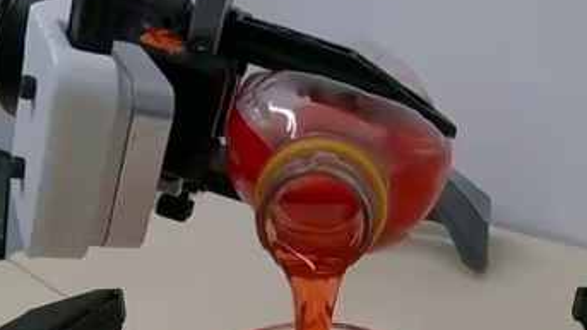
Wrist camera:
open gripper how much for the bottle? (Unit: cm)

5 cm

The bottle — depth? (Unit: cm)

16 cm

